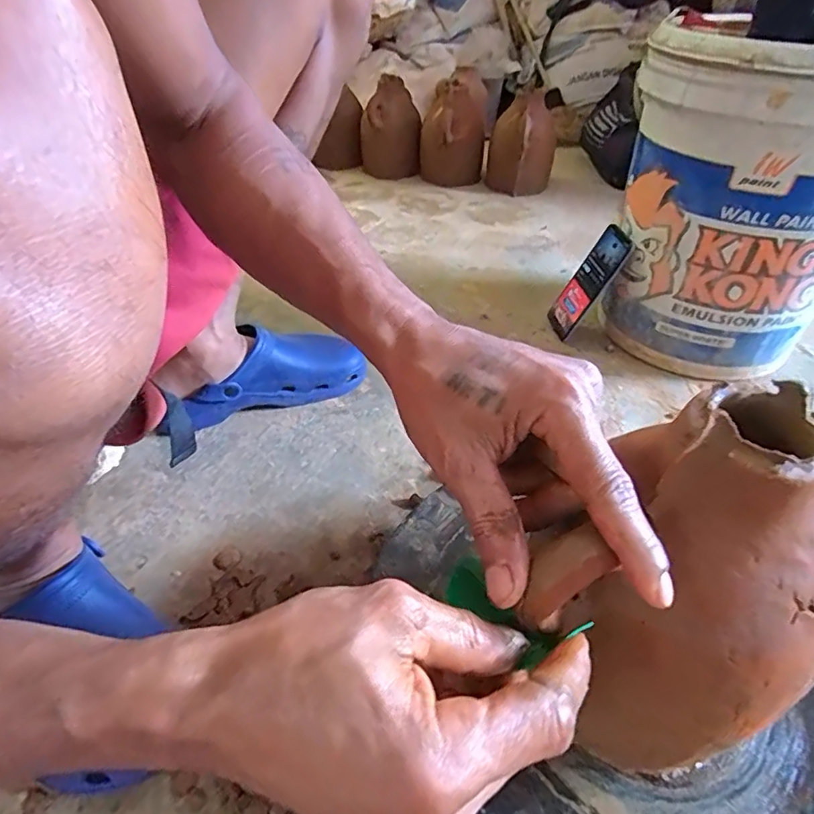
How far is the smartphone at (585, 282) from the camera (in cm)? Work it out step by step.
Edges: (624, 233), (554, 332)
True size parallel to the image plane ≈ 17.5 cm
Apparent size = sqrt((624 - 554)^2 + (332 - 233)^2) = 121 px
Focal length ≈ 530 px
Distance = focal length * true size / apparent size = 530 * 17.5 / 121 = 76.7 cm
